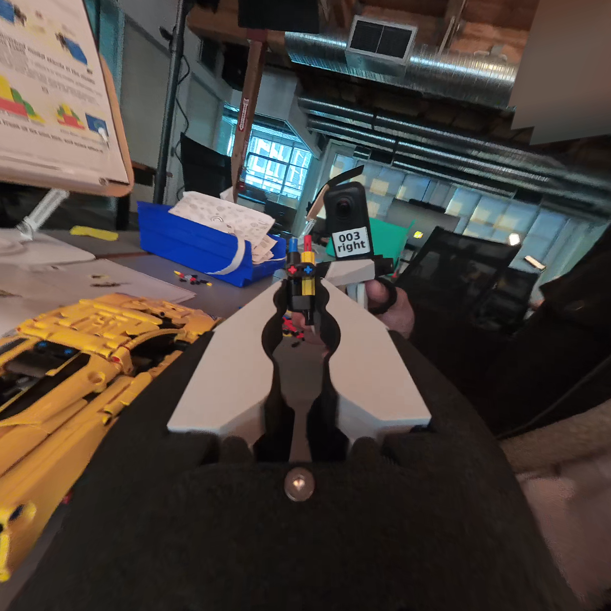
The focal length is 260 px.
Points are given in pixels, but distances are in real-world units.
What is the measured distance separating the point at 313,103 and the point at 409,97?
178.4cm

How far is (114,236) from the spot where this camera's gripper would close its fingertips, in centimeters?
66.7

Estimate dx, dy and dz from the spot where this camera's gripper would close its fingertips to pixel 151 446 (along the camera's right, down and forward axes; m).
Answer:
(-0.036, 0.047, -0.093)

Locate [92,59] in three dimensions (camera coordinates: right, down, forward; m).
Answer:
(-0.334, -0.386, 0.402)

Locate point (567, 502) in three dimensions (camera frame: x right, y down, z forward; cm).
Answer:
(19.6, 14.7, 19.1)

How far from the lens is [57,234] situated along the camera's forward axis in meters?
0.520

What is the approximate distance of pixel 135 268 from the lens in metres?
0.474

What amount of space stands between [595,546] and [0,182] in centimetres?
278.1

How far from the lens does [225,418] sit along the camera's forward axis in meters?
0.065

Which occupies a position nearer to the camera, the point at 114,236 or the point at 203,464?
the point at 203,464

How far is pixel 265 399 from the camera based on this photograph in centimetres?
7.0

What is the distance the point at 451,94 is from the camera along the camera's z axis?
2.961 meters

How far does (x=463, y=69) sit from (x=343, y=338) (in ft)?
12.977

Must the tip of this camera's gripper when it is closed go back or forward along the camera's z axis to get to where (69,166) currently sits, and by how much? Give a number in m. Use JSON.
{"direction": "forward", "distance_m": 0.215}

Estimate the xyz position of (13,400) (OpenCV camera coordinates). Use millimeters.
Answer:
(-147, 48, 129)

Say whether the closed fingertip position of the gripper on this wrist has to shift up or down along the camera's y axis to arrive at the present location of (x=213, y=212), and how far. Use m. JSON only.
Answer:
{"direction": "up", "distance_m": 0.218}

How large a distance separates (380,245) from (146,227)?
1.107 m

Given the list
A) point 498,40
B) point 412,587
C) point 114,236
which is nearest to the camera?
point 412,587

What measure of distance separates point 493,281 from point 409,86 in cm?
329.8

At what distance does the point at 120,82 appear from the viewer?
11.354ft

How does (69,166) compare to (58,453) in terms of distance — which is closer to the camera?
(58,453)

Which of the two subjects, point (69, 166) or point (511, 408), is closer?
point (511, 408)

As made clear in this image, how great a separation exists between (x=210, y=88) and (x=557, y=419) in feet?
21.306

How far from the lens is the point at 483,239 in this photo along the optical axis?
1.128m

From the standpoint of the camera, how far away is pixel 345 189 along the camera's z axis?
0.883ft

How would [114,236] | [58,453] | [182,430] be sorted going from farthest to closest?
[114,236] > [58,453] > [182,430]

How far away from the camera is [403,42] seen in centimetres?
267.6
